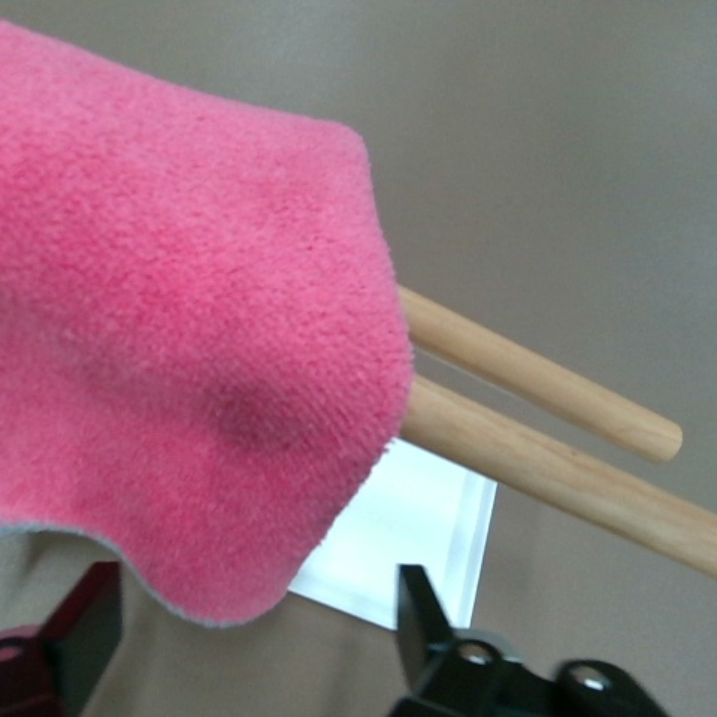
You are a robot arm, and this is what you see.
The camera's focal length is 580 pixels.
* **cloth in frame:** Y
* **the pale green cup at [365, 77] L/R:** not in the image
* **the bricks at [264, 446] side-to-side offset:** not in the image
